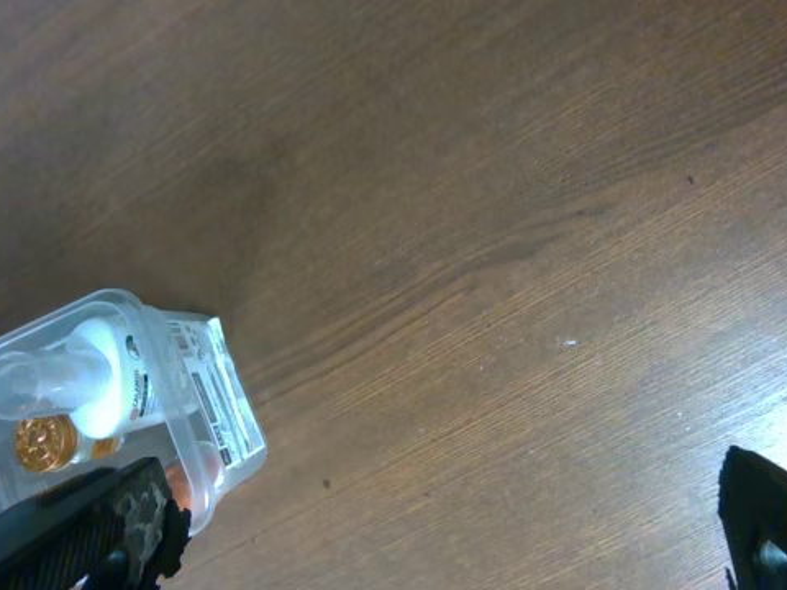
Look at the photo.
| required lateral move for the bottle at pixel (79, 379) | left |
| the bottle at pixel (79, 379) camera distance | 253 mm |
